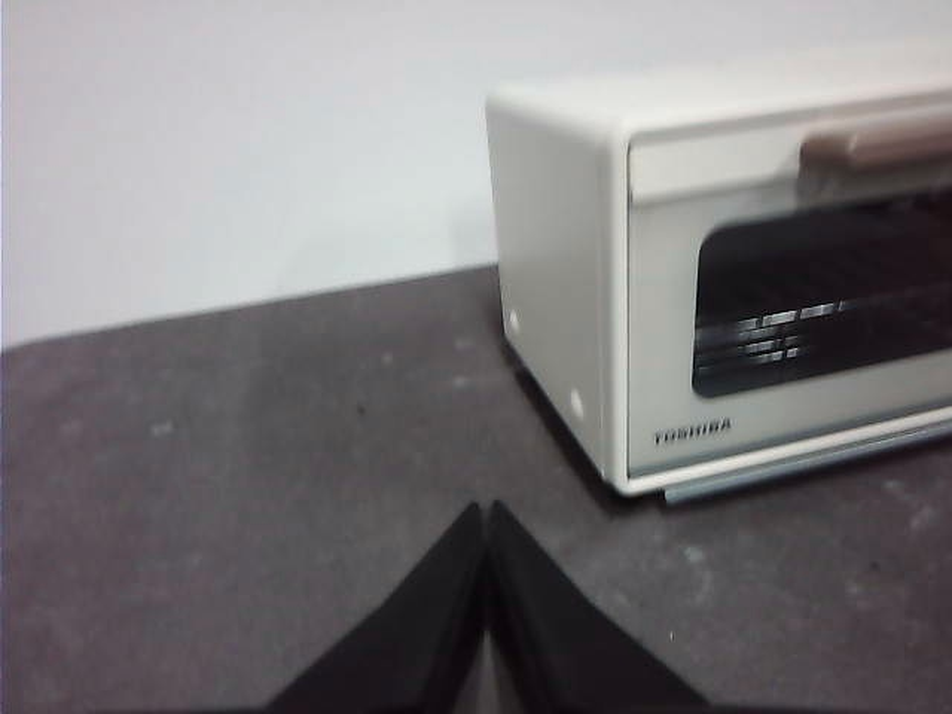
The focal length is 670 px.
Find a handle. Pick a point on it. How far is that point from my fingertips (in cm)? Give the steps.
Where the fingertips would meet: at (492, 520), depth ≈ 12.3 cm
Handle: at (894, 145), depth ≈ 25.5 cm
Ahead = object depth - fingertip depth = 25.5 - 12.3 = 13.2 cm
Right of the fingertips ≈ 15.2 cm
Down from the fingertips ≈ -11.0 cm
Total distance = sqrt(ahead^2 + right^2 + down^2) = sqrt(13.2^2 + 15.2^2 + (-11.0)^2) = 22.9 cm
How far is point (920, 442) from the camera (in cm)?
39.1
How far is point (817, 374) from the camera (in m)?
0.335
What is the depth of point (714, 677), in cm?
27.1
